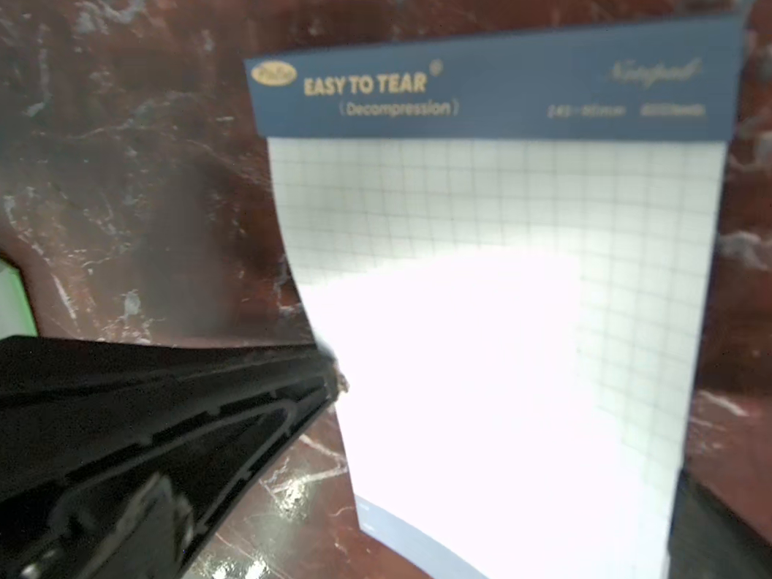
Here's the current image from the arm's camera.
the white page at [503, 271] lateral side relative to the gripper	right
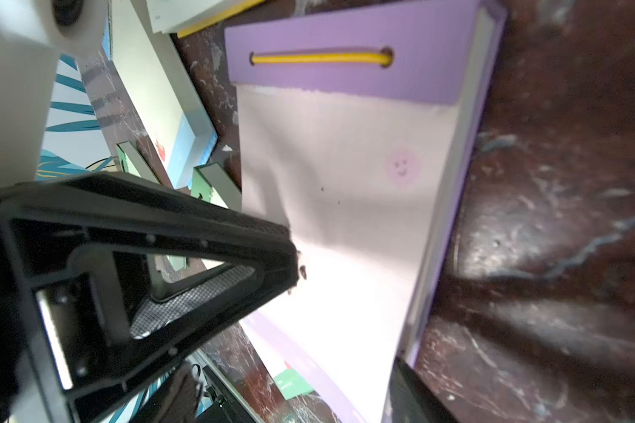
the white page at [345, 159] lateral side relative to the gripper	right
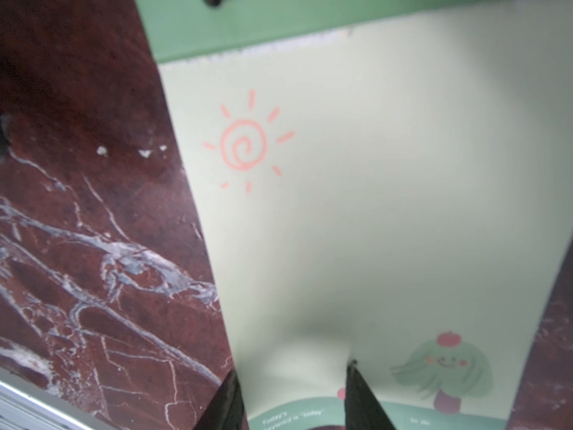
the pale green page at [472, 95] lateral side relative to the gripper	right
